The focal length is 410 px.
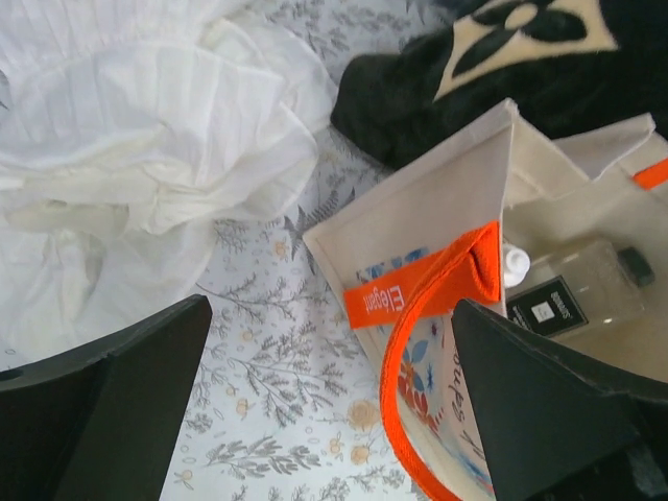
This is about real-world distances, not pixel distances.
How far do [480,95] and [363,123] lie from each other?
126 millimetres

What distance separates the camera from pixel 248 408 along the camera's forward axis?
1.284 feet

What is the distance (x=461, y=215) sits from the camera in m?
0.23

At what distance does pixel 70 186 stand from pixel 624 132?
409mm

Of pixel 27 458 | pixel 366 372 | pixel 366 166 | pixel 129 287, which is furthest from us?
pixel 366 166

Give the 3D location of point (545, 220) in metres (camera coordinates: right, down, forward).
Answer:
(0.182, -0.031, 0.351)

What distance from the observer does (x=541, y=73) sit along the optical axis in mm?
330

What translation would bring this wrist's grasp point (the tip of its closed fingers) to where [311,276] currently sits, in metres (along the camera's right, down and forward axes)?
(-0.023, 0.002, 0.282)

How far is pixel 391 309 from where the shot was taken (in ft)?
1.07

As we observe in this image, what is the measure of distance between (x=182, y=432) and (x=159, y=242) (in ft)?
0.59

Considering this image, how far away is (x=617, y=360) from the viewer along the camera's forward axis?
0.34 metres

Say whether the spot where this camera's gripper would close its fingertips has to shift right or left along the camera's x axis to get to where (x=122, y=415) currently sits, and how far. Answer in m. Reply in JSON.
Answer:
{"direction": "left", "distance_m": 0.046}

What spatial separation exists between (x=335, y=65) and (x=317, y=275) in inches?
10.22

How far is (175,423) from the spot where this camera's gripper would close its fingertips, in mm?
62

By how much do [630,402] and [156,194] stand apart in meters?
0.39

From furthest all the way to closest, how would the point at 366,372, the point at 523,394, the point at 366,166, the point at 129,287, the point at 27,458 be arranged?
the point at 366,166 → the point at 366,372 → the point at 129,287 → the point at 523,394 → the point at 27,458

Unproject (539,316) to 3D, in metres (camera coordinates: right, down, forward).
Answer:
(0.188, 0.056, 0.374)

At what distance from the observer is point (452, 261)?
0.677 feet

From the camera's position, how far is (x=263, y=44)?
0.46 meters

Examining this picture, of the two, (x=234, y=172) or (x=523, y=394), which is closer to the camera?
(x=523, y=394)

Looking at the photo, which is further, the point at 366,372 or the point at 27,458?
the point at 366,372

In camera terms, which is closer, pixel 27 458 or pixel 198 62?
pixel 27 458

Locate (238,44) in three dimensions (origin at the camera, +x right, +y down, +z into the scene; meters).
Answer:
(-0.105, -0.226, 0.428)

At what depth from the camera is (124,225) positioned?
0.38m

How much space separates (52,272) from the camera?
35.9 centimetres

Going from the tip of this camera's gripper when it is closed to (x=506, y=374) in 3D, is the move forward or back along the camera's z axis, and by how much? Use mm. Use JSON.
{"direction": "back", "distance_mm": 46}

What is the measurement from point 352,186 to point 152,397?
381 millimetres
